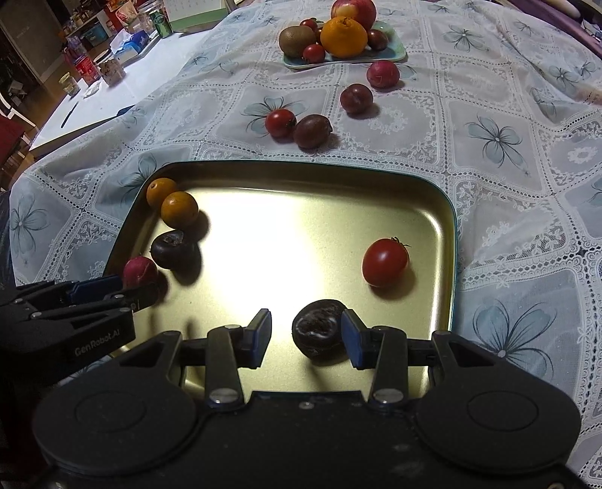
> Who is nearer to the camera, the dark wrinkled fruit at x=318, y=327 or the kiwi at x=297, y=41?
the dark wrinkled fruit
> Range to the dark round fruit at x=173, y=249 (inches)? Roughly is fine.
about 9 inches
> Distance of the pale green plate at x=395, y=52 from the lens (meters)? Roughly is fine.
about 0.35 meters
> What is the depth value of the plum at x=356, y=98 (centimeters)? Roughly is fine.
about 28 centimeters
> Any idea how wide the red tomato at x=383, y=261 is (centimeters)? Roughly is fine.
about 4 centimeters
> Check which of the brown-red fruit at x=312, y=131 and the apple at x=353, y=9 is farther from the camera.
the apple
